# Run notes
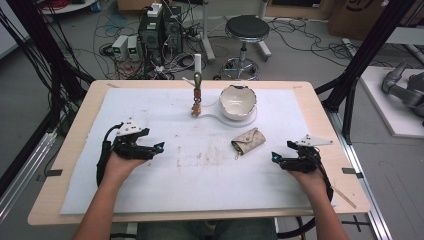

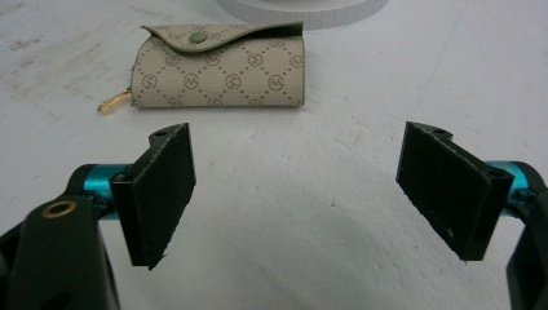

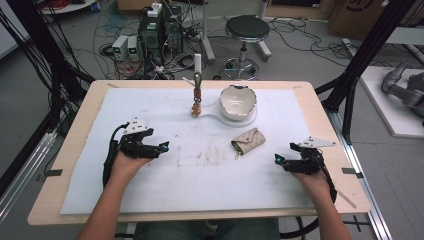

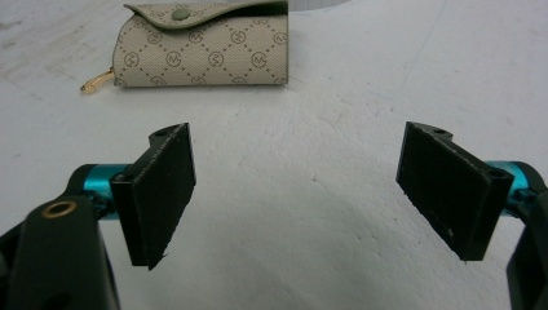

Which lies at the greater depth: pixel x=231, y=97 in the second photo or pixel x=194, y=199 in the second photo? pixel x=231, y=97 in the second photo
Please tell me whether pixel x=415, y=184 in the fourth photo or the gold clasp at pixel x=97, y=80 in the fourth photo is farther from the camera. the gold clasp at pixel x=97, y=80 in the fourth photo
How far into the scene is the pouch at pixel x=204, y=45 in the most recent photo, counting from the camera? 15.7 cm
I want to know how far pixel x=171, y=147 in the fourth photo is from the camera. 8.8 cm
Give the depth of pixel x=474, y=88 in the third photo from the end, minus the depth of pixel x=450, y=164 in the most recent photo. 9.9 cm
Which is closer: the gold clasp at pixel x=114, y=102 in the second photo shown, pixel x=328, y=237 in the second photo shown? pixel x=328, y=237 in the second photo shown
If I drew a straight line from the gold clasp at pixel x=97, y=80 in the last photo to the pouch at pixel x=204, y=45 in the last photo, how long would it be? 7.3 cm
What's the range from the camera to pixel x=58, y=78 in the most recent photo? 18.2 cm
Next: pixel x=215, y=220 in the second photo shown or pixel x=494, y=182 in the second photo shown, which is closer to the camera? pixel x=494, y=182 in the second photo shown
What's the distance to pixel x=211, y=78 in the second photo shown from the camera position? 15.8 cm
